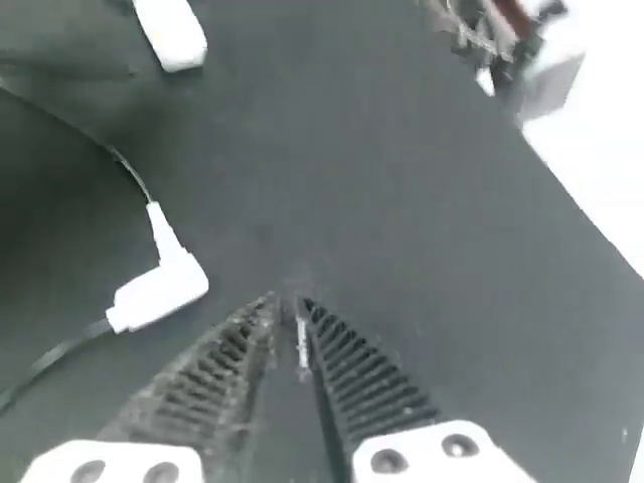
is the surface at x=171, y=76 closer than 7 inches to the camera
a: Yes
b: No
b
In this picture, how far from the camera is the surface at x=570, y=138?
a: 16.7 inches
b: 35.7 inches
b
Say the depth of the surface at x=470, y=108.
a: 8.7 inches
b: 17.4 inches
b
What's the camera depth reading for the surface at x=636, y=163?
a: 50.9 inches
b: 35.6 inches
b
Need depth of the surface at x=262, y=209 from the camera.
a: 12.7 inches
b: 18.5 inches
a
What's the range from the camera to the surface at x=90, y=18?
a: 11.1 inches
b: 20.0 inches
a
